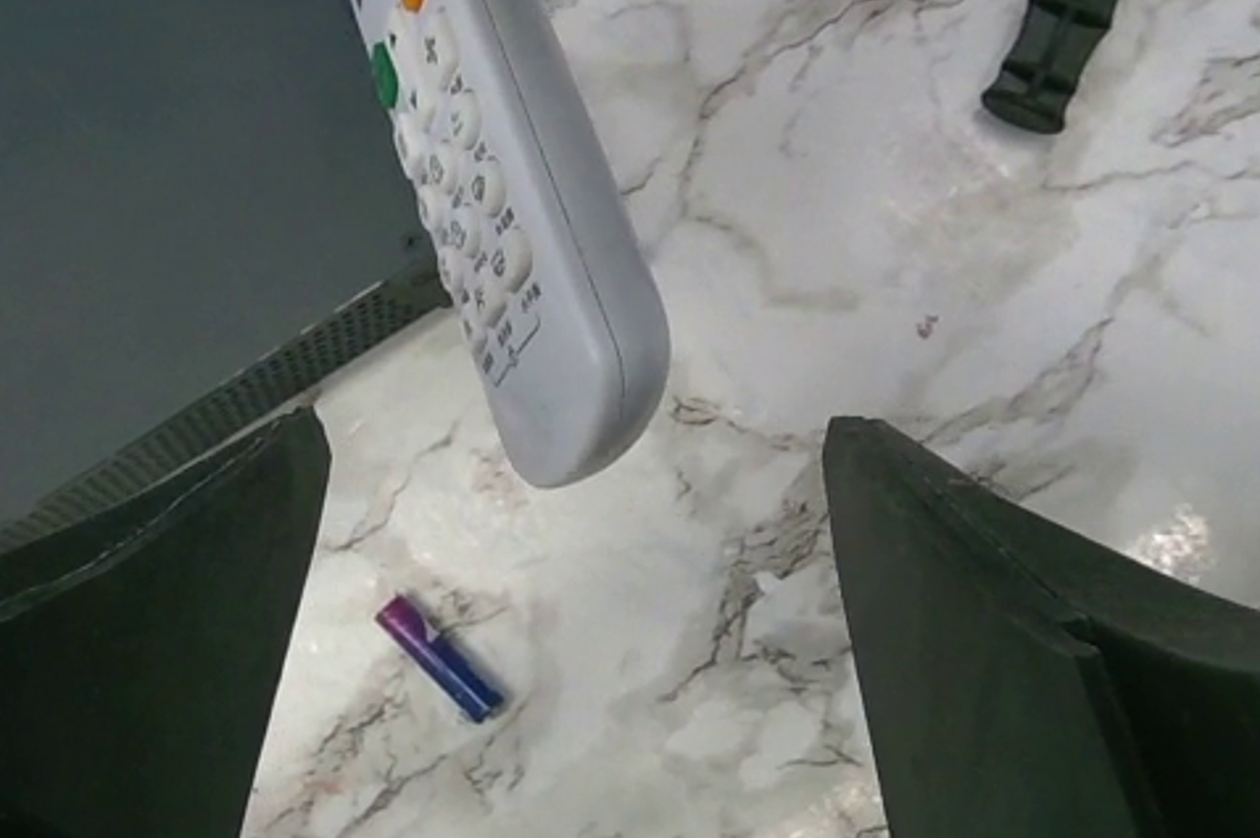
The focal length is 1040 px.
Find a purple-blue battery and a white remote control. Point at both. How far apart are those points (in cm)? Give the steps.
Purple-blue battery: at (441, 657), depth ≈ 29.4 cm
White remote control: at (502, 198), depth ≈ 14.3 cm
Difference across the image ≈ 11.9 cm
Depth difference = 29.4 - 14.3 = 15.1 cm
Total distance = sqrt(difference across the image^2 + depth difference^2) = sqrt(11.9^2 + 15.1^2) = 19.2 cm
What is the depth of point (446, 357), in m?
0.313
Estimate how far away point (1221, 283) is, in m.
0.272
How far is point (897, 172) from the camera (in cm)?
29.3
